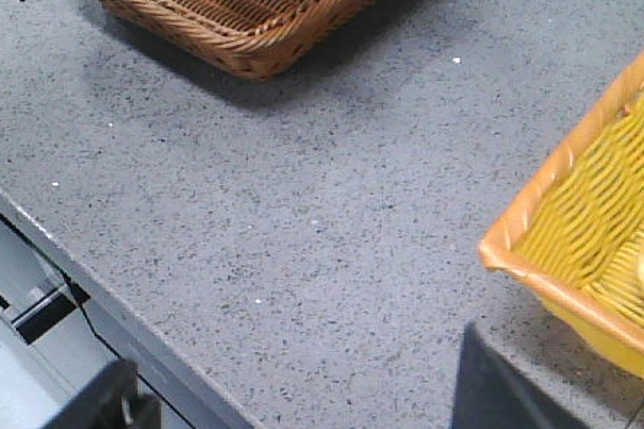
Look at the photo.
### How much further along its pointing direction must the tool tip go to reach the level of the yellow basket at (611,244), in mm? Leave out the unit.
246

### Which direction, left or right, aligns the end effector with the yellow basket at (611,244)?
right

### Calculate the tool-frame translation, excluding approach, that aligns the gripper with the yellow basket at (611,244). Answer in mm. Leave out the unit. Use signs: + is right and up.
[163, -76]

